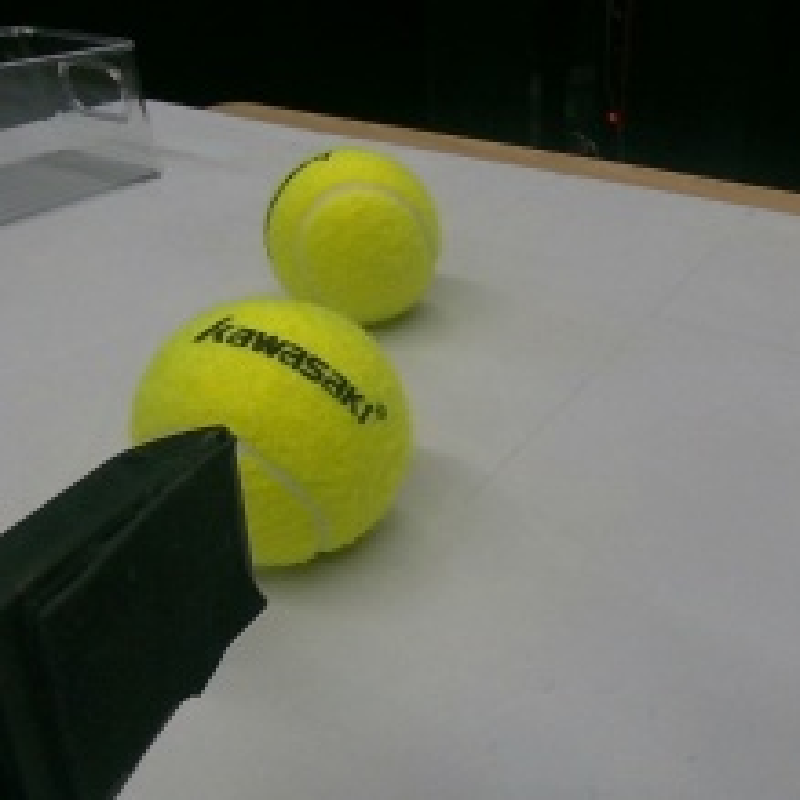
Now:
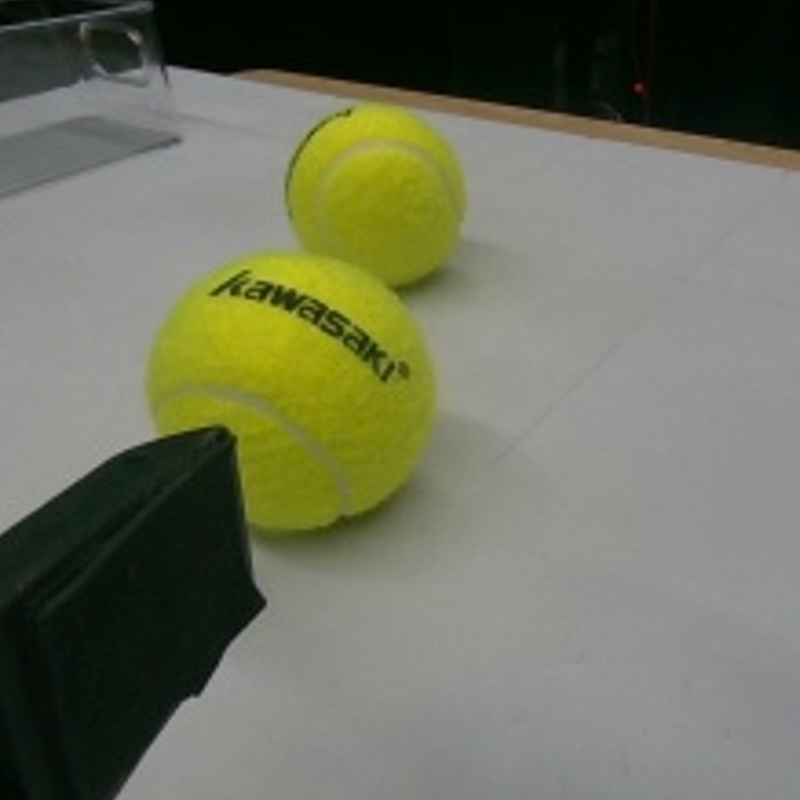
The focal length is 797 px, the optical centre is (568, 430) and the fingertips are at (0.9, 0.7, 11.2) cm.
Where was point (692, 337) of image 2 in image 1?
[661, 373]
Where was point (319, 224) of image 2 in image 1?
[298, 264]
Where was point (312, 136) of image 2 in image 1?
[291, 179]
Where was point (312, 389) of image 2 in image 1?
[292, 431]
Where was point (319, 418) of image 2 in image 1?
[300, 459]
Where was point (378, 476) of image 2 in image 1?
[356, 513]
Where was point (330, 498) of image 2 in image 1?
[310, 535]
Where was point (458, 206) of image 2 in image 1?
[433, 246]
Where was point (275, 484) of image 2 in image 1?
[257, 522]
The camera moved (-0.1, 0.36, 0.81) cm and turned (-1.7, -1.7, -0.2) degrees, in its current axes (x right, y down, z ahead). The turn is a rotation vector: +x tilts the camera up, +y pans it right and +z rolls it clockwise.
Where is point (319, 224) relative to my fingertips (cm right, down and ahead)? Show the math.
In image 1: (298, 264)
Lens distortion: small
With the camera's turn undone = (298, 264) rotated by (1.7, 1.7, 0.2) degrees = (323, 240)
Shift in y = 240 - 224 = 16 px
Pixels from centre = 240 - 430 = -190 px
Depth = (focal length * move down - pixels from centre * move ahead) / shift = (797 * 0.36 - (-190) * 0.81) / 16 = (286.92 - (-153.9)) / 16 = 440.82 / 16 = 27.6 cm
Right of the camera = (x - centre x) * depth / focal length = (319 - 568) * 27.6 / 797 = -8.6 cm
Down from the camera = (y - centre y) * depth / focal length = (224 - 430) * 27.6 / 797 = -7.1 cm
Offset = (right, down, depth) - fingertips = (-8.6, -7.1, 27.6) - (0.9, 0.7, 11.2) = (-9.5, -7.8, 16.4) cm
Would closing now pinch that exact spot? no
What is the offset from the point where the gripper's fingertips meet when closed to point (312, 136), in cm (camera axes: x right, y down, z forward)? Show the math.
In image 1: (291, 179)
Lens distortion: small
With the camera's turn undone = (291, 179) rotated by (1.7, 1.7, 0.2) degrees = (316, 154)
Shift in y = 154 - 136 = 18 px
Pixels from centre = 154 - 430 = -276 px
Depth = (focal length * move down - pixels from centre * move ahead) / shift = (797 * 0.36 - (-276) * 0.81) / 18 = (286.92 - (-223.56)) / 18 = 510.48 / 18 = 28.4 cm
Right of the camera = (x - centre x) * depth / focal length = (312 - 568) * 28.4 / 797 = -9.1 cm
Down from the camera = (y - centre y) * depth / focal length = (136 - 430) * 28.4 / 797 = -10.5 cm
Offset = (right, down, depth) - fingertips = (-9.1, -10.5, 28.4) - (0.9, 0.7, 11.2) = (-10.0, -11.2, 17.2) cm
Would closing now pinch that exact spot? no
